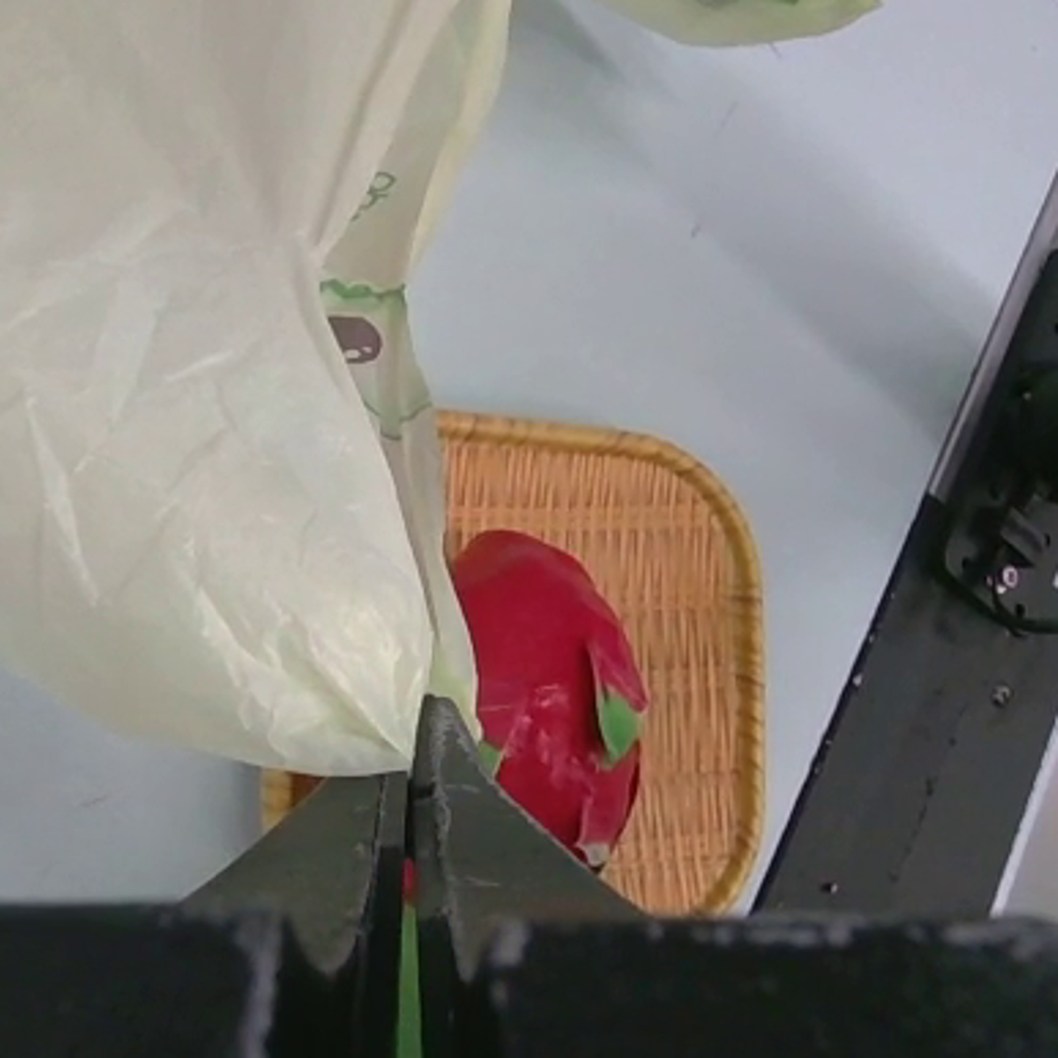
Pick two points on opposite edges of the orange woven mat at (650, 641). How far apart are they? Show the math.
Real size ≈ 18.8 cm
Opposite edges: (546, 420), (753, 860)
Size in pixels = √((753 − 546)² + (860 − 420)²) = 486 px
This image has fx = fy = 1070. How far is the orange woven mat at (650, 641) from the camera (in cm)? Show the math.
Depth = focal length × real size ÷ size in pixels = 1070 × 18.8 ÷ 486 = 41.4 cm
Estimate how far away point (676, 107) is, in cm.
45.8
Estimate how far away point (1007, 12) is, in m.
0.55
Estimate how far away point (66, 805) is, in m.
0.34
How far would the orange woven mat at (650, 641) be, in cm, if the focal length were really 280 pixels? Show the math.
Depth = focal length × real size ÷ size in pixels = 280 × 18.8 ÷ 486 = 10.8 cm
